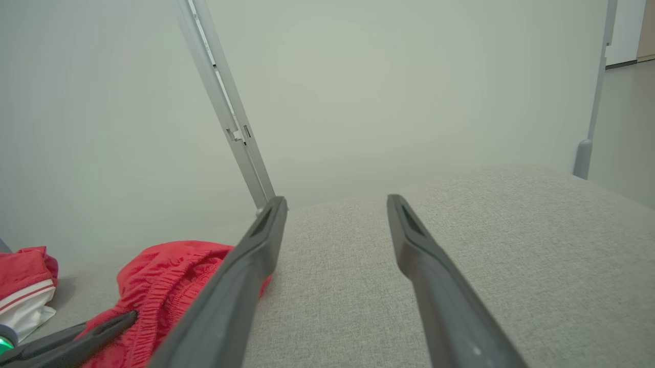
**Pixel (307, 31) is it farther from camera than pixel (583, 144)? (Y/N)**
N

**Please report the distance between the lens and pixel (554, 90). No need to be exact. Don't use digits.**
Twenty-six inches

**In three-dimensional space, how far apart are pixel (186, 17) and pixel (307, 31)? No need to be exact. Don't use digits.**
Twelve inches

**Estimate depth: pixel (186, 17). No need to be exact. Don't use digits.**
Twenty-four inches

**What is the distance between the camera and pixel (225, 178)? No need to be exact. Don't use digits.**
Thirty inches

